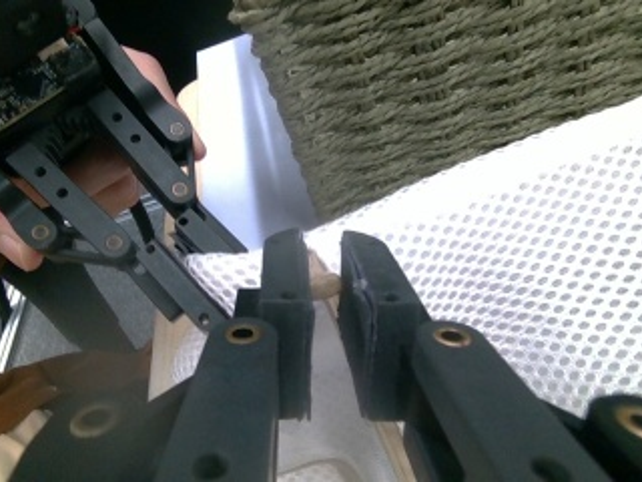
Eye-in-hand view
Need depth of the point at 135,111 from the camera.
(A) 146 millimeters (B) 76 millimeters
(A)
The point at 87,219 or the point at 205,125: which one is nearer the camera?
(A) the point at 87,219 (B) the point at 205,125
(A)
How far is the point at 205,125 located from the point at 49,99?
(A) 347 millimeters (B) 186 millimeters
(B)
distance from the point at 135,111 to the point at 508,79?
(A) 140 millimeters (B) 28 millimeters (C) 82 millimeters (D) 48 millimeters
(A)
